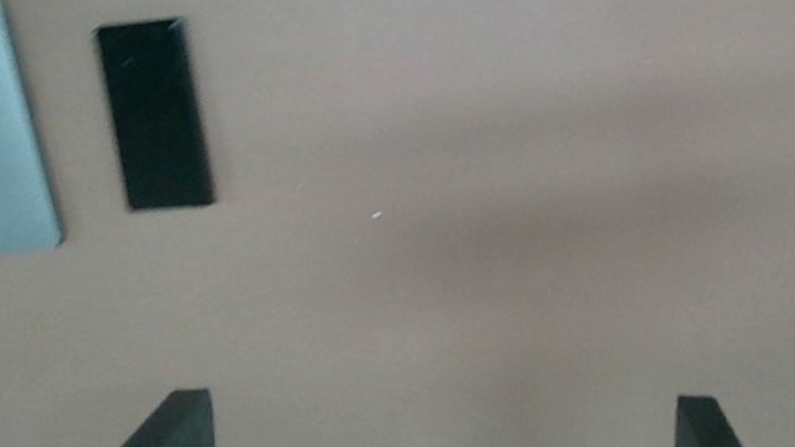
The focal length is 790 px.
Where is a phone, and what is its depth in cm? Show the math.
Pixel: (142, 55)
Endpoints: (138, 22), (171, 208)
Span in the image = sqrt((171 - 138)^2 + (208 - 22)^2) = 189 px
Physical span: about 15.6 cm
Distance from the camera = focal length * physical span / span in the image = 790 * 15.6 / 189 = 65.2 cm
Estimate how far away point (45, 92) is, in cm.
64.4
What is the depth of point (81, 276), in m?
0.677
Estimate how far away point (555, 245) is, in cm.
66.8
